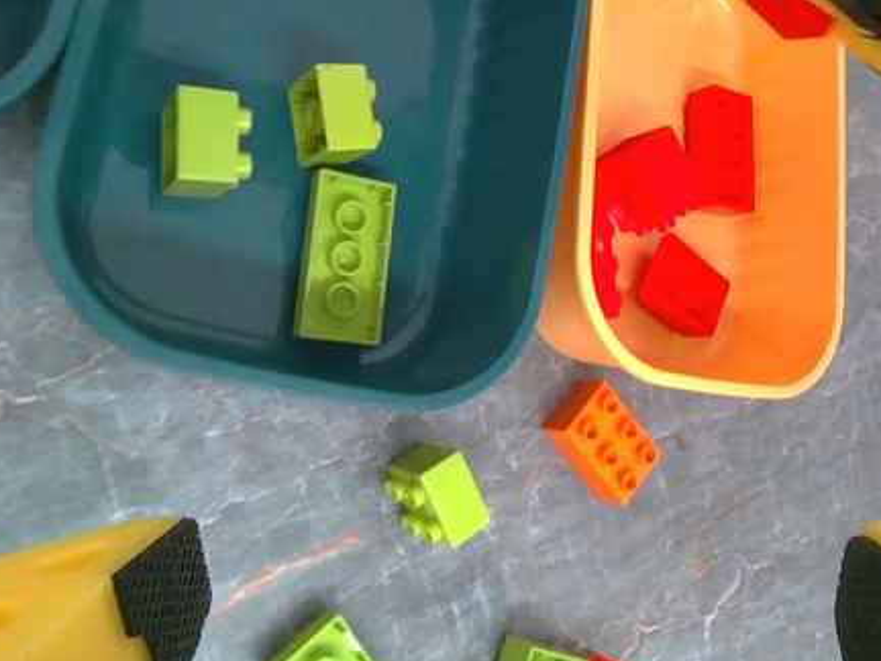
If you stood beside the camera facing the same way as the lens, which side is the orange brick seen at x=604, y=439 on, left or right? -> right
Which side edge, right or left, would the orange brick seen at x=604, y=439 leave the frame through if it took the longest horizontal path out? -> left
